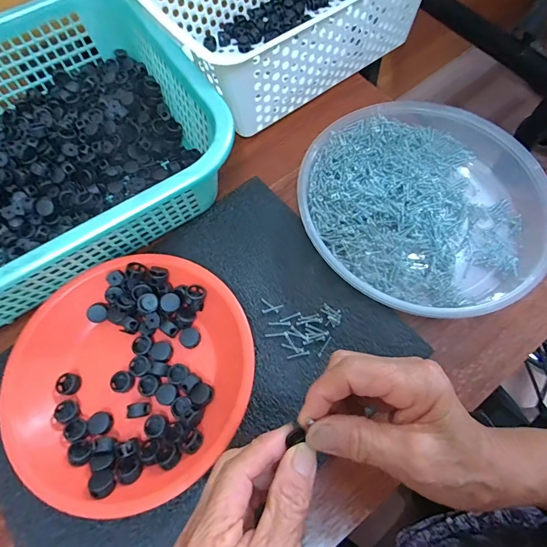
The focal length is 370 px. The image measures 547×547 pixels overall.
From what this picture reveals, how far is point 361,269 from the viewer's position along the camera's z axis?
13.15 inches

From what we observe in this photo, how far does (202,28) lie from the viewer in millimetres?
469

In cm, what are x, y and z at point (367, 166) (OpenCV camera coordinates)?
(9.9, -11.2, 37.1)

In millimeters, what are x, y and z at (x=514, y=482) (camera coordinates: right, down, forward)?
(130, 111, 194)

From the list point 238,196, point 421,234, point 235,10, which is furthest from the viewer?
point 235,10

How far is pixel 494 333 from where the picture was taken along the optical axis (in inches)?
12.76

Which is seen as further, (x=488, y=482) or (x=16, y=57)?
(x=16, y=57)

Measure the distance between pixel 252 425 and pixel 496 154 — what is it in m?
0.359

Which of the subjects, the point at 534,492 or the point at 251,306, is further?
the point at 251,306

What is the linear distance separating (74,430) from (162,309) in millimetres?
115

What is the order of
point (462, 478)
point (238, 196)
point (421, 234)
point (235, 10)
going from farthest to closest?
point (235, 10)
point (238, 196)
point (421, 234)
point (462, 478)

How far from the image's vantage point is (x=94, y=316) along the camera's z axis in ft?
1.105

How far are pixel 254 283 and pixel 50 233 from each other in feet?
0.695

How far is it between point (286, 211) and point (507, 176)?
9.18 inches

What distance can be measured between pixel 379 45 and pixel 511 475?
449 millimetres

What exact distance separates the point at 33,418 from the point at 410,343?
0.314 meters

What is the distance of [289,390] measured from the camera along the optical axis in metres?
0.311

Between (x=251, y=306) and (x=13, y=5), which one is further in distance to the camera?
(x=13, y=5)

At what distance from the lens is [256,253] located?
36.3 cm

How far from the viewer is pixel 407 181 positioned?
1.183 ft

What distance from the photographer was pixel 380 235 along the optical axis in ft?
1.148

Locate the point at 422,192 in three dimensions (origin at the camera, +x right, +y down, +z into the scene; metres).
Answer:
(0.150, -0.082, 0.356)

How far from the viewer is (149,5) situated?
41.6 cm
